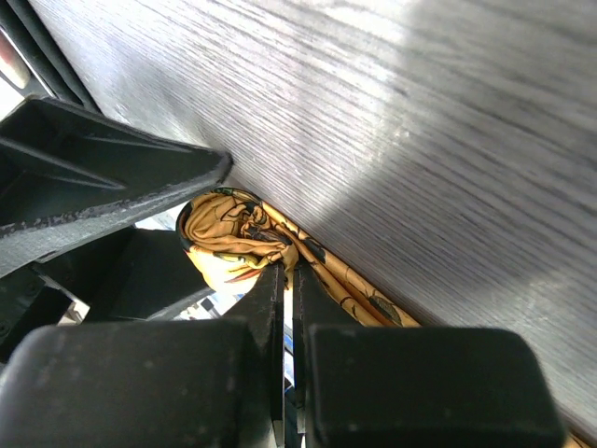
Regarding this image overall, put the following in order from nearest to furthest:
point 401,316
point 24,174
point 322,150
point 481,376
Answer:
1. point 481,376
2. point 322,150
3. point 401,316
4. point 24,174

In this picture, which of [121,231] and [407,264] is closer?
[407,264]

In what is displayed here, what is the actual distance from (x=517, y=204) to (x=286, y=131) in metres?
0.06

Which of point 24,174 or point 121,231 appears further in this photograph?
point 121,231

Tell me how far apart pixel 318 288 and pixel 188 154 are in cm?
7.1

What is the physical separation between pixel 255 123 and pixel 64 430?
8.9 centimetres

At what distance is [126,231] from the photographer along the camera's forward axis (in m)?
0.20

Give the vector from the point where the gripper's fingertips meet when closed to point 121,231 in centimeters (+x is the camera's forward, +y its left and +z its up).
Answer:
(5.0, 9.5, 1.3)

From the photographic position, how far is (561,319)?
6.9 centimetres

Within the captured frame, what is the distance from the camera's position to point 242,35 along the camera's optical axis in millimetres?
81

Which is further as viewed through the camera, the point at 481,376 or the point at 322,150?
the point at 322,150

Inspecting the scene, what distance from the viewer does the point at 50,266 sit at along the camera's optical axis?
0.530ft

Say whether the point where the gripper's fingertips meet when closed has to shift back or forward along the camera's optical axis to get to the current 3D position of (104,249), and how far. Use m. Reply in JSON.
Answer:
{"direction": "forward", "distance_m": 0.040}

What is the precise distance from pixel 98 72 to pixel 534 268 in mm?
214

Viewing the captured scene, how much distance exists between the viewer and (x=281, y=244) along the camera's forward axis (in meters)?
0.13

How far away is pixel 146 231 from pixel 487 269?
18.2 cm

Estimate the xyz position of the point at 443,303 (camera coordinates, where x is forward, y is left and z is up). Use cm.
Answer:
(9.7, -3.8, -2.1)

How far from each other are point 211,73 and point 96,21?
75 mm

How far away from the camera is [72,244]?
0.414ft

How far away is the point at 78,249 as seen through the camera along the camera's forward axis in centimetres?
17.4

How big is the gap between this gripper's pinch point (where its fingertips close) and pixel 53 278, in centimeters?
11.0

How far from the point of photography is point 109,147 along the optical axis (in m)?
0.14

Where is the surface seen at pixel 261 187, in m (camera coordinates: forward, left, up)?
(0.136, 0.014, 0.013)

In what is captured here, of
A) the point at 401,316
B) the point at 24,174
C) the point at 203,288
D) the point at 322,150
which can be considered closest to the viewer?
the point at 322,150

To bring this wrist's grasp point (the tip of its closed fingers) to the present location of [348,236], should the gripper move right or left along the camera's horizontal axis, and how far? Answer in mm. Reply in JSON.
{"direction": "right", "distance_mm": 18}

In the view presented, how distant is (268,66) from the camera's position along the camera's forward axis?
0.08 meters

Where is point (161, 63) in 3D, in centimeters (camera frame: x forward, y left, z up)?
(12.4, 4.7, 5.4)
